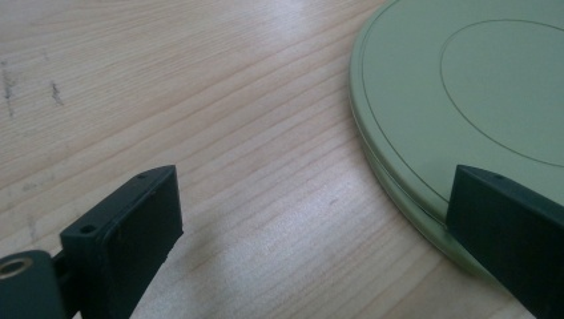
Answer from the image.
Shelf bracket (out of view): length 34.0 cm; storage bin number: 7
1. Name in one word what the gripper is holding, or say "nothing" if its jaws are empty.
Nothing
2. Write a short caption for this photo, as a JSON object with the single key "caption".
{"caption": "A round green object on a light wooden table, seen between dark gripper jaws"}
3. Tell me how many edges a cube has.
Twelve edges
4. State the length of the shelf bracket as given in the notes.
The shelf bracket is 34.0 cm long.
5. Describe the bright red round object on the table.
It's green, not red.
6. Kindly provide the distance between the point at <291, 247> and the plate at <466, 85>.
9.5 cm.
